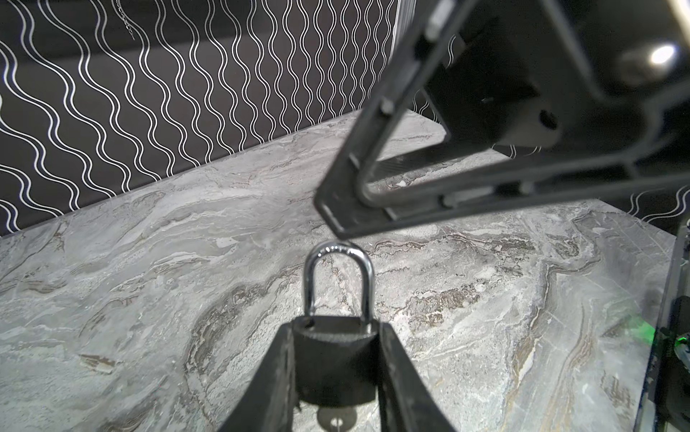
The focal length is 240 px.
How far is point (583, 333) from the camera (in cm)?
31.6
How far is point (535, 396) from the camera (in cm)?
26.9
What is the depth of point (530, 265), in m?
0.385
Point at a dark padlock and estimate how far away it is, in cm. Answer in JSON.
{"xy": [336, 342], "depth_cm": 8.4}
